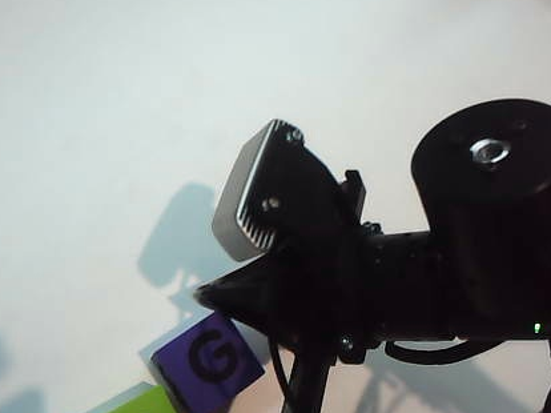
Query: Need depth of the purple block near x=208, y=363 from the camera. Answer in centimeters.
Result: Close to 37.1 cm.
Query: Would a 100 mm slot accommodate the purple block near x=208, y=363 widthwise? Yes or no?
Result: yes
